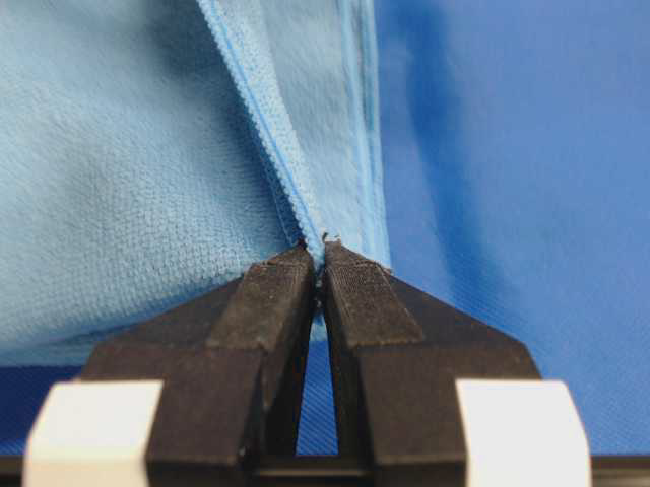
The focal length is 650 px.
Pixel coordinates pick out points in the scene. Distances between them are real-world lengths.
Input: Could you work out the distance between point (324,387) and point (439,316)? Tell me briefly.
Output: Somewhere around 9.4 cm.
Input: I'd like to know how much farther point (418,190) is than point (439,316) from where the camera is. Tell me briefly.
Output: Roughly 9.2 cm.
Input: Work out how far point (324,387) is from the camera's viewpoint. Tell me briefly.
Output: It's roughly 18.1 cm from the lens.
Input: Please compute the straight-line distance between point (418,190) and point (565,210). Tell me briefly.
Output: About 4.1 cm.
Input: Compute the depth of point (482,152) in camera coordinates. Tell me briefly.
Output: Looks like 18.7 cm.
